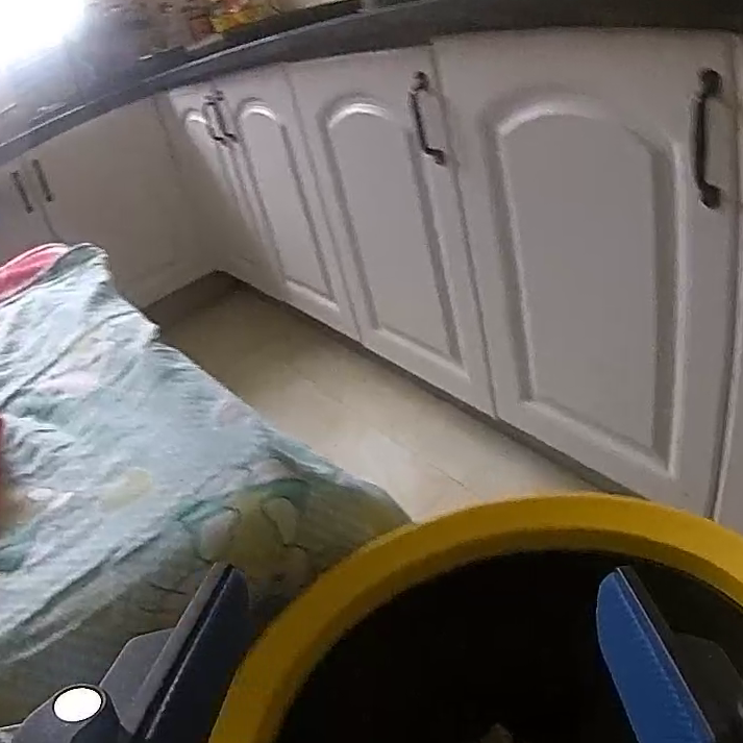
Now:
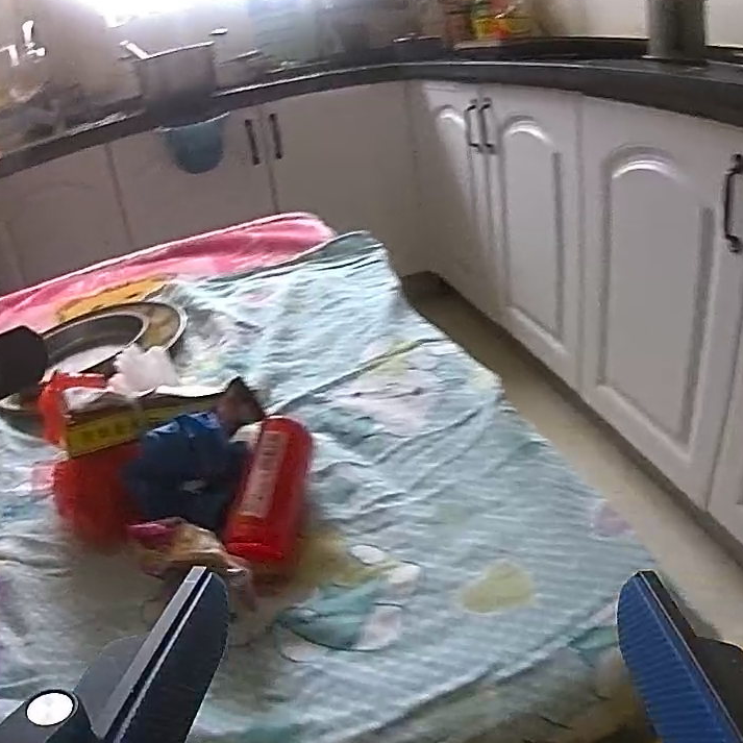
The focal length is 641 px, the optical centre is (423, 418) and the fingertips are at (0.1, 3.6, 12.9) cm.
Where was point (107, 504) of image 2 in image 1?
out of view
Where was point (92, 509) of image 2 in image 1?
out of view
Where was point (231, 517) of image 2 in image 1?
out of view
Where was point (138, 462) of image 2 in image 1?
out of view
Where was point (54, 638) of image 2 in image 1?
out of view
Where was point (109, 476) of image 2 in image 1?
out of view
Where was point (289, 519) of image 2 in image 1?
out of view
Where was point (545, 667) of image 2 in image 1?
[154, 542]
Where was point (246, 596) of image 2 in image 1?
out of view
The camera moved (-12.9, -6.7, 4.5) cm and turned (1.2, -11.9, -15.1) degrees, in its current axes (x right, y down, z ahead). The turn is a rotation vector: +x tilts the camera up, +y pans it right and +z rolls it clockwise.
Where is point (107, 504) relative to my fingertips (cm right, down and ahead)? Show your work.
In image 1: out of view, so can't triangulate
Depth ≈ 32.1 cm
Right of the camera ≈ -17.5 cm
Down from the camera ≈ 4.8 cm
Offset = (right, down, depth) - fingertips = (-17.5, 4.8, 32.1) - (0.1, 3.6, 12.9) = (-17.6, 1.2, 19.2) cm
If I closed now, would that point be between the fingertips? no
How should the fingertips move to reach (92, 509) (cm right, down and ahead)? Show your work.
In image 1: out of view, so can't triangulate
Depth ≈ 31.7 cm
Right of the camera ≈ -18.3 cm
Down from the camera ≈ 5.0 cm
Offset = (right, down, depth) - fingertips = (-18.3, 5.0, 31.7) - (0.1, 3.6, 12.9) = (-18.4, 1.4, 18.8) cm
If I closed now, would that point be between the fingertips? no
